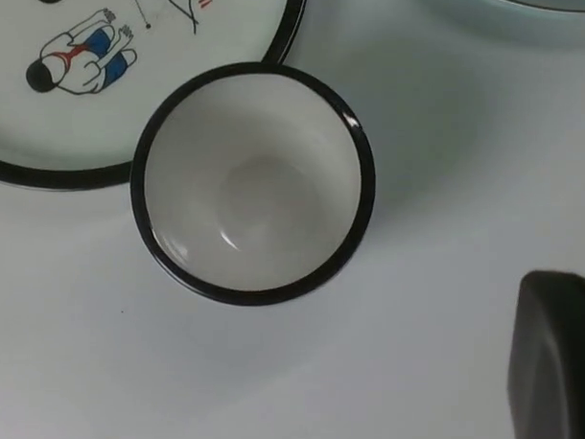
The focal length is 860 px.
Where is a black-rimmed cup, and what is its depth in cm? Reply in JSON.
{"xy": [254, 165], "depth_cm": 32.6}
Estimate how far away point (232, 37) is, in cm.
36.0
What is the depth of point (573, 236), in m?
0.33
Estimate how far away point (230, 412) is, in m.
0.33
